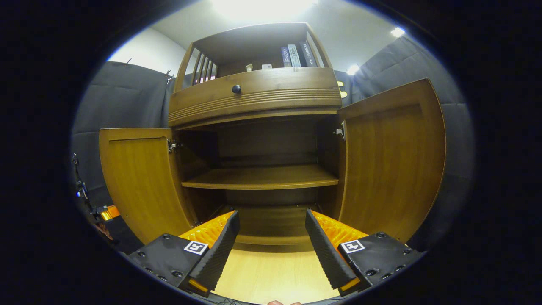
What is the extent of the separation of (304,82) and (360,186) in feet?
1.106

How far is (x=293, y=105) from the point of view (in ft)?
1.087

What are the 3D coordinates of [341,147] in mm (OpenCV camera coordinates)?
(196, -26, 347)

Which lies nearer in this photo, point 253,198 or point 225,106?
point 225,106

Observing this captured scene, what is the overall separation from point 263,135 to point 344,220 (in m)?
0.597

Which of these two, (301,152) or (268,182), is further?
(301,152)

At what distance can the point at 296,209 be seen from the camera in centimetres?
71.1

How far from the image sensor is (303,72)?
1.045 ft

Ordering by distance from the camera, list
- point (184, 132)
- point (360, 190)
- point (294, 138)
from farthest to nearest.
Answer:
point (294, 138)
point (184, 132)
point (360, 190)

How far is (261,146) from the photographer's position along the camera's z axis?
74.2 cm

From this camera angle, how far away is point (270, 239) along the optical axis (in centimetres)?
45.7

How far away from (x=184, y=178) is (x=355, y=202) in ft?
1.888

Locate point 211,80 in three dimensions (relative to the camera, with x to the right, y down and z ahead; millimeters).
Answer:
(-195, -279, 346)

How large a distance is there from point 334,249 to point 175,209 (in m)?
0.516

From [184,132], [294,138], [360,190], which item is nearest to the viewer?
[360,190]

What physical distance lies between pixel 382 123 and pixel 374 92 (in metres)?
1.027

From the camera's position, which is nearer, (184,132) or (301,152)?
(184,132)

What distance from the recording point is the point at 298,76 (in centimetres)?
32.1

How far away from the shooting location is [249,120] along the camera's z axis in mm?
412

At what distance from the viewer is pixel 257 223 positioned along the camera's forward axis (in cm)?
59.1

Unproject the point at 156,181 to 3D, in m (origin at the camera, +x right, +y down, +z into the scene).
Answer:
(-0.367, 0.095, 0.310)

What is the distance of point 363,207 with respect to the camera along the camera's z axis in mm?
235

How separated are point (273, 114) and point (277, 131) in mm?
378
